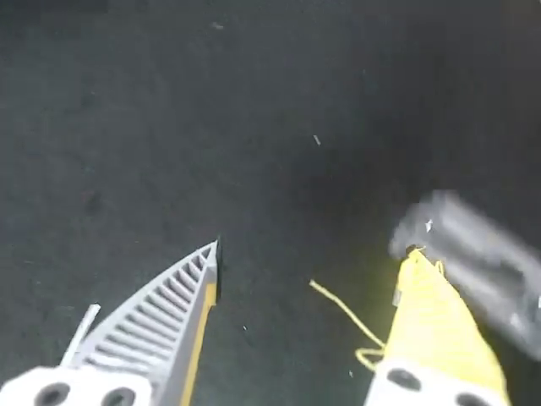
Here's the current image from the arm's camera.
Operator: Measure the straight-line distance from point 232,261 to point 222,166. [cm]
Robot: 5.5 cm.
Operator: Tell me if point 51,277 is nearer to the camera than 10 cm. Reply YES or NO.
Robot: NO.
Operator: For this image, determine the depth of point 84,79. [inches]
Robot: 9.2 in.
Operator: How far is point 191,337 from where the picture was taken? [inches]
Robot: 3.8 in.
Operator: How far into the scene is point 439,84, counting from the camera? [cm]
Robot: 22.6 cm.
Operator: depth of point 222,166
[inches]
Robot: 8.7 in.
